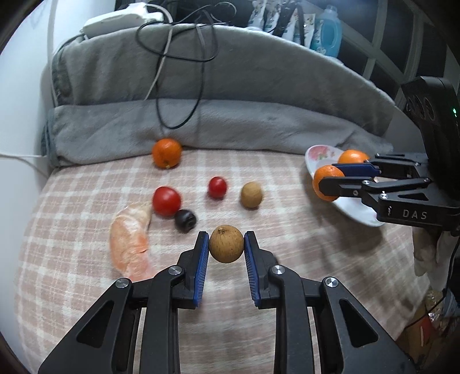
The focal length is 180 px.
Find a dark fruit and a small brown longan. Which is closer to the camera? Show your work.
Dark fruit: at (185, 220), depth ≈ 17.1 cm
Small brown longan: at (226, 244), depth ≈ 11.1 cm
Compare the depths: 11.1 < 17.1
Answer: small brown longan
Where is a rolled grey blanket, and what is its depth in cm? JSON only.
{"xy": [216, 123], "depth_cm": 25.0}
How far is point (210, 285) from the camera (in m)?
0.14
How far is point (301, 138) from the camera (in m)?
0.30
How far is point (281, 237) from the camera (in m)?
0.19
